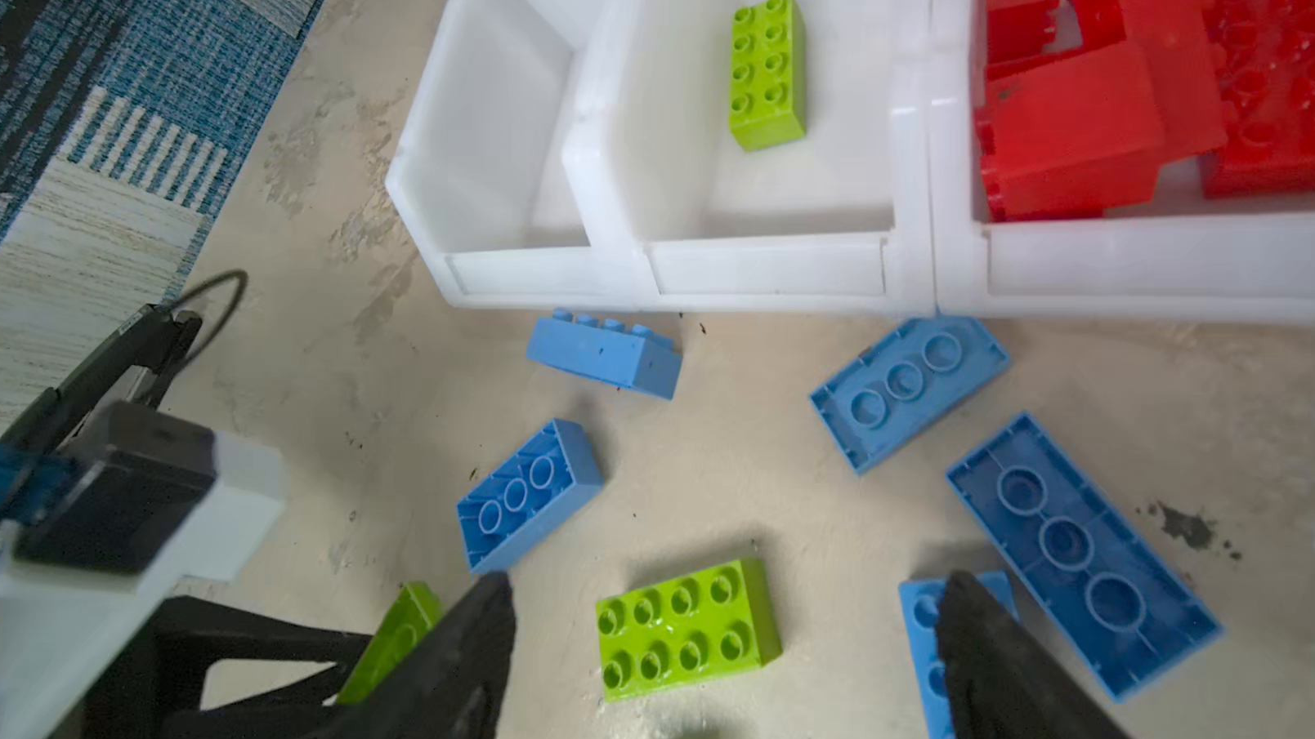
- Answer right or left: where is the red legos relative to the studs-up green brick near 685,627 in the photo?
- Right.
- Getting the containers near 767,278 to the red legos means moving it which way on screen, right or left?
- Right.
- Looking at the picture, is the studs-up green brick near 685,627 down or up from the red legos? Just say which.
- Down.
